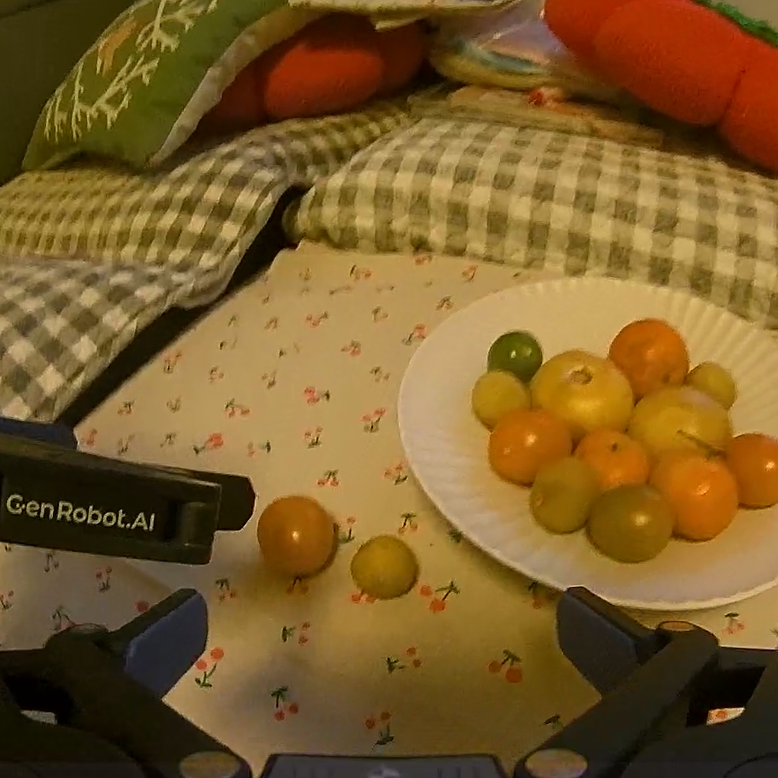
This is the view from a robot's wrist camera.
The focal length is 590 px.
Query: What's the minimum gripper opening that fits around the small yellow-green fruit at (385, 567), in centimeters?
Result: 2.7cm.
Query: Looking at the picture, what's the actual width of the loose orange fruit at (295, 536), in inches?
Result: 1.4in.
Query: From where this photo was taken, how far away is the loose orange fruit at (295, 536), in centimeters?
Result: 24.1cm.
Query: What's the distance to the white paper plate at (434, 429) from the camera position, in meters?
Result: 0.256m.
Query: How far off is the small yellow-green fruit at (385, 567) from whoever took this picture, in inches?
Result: 9.1in.
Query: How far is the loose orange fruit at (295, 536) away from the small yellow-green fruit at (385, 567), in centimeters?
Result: 4.0cm.
